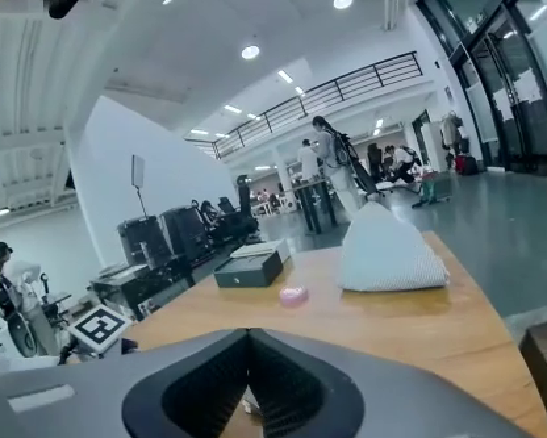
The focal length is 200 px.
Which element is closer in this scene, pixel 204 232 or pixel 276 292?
pixel 276 292

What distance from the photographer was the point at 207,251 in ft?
11.199

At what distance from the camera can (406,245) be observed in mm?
458

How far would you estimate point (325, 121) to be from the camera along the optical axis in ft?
8.013

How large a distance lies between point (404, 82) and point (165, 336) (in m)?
6.701

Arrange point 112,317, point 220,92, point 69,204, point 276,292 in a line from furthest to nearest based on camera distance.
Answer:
point 220,92
point 69,204
point 276,292
point 112,317

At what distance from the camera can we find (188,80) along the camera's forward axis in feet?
17.141

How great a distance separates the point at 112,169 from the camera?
2148 millimetres

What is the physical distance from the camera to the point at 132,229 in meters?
2.191

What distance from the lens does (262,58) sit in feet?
16.851

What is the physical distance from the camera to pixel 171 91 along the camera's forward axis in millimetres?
5378

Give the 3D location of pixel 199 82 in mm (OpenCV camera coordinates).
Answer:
(-2248, -4417, 5421)

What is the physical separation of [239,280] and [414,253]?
546 mm

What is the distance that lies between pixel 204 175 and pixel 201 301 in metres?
4.214

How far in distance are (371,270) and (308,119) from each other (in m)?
6.156

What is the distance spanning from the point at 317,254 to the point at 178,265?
0.895m

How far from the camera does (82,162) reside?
1.696 m

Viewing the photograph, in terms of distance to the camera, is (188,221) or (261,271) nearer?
(261,271)

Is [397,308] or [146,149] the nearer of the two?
[397,308]

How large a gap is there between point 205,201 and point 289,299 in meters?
3.546

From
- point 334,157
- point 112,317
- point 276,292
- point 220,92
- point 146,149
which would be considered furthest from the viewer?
point 220,92

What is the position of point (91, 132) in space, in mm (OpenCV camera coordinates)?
(-2338, -1201, 1882)

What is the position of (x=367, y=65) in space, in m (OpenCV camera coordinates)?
(2.727, -4.328, 4.687)
